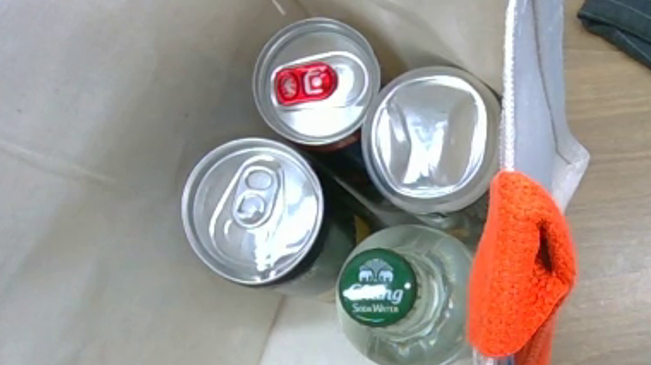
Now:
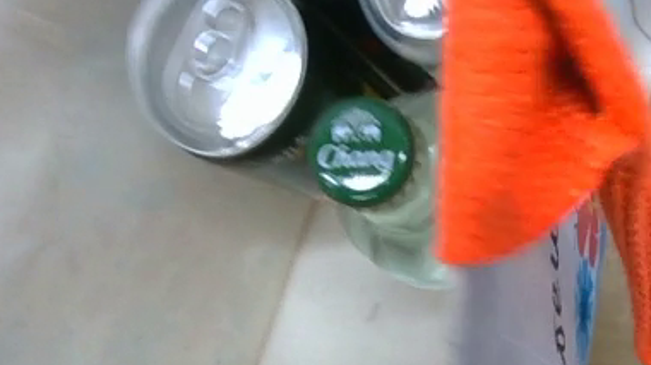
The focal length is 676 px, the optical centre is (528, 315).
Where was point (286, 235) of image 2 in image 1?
[263, 320]
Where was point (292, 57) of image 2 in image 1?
[312, 209]
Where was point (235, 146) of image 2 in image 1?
[264, 275]
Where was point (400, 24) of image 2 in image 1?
[400, 189]
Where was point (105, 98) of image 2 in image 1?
[140, 226]
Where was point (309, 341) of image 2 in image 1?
out of view
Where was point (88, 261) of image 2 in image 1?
[114, 355]
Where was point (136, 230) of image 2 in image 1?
[151, 326]
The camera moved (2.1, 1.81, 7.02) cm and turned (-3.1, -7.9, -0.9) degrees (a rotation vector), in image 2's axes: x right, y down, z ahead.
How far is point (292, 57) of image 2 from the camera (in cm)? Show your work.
In image 1: (312, 209)
Lens distortion: small
Corrected for the turn = (312, 209) rotated by (3.1, 7.9, 0.9) degrees = (411, 173)
Disparity in x = 411 - 292 = 119 px
Pixels from centre = 411 - 528 = -117 px
Depth = (focal length * move right - pixels from centre * move ahead) / disparity = (676 * 2.1 - (-117) * 7.02) / 119 = (1419.6 - (-821.34)) / 119 = 2240.94 / 119 = 18.8 cm
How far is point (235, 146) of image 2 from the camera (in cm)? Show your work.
In image 1: (264, 275)
Lens distortion: small
Corrected for the turn = (264, 275) rotated by (3.1, 7.9, 0.9) degrees = (367, 237)
Disparity in x = 367 - 235 = 132 px
Pixels from centre = 367 - 528 = -161 px
Depth = (focal length * move right - pixels from centre * move ahead) / disparity = (676 * 2.1 - (-161) * 7.02) / 132 = (1419.6 - (-1130.22)) / 132 = 2549.82 / 132 = 19.3 cm
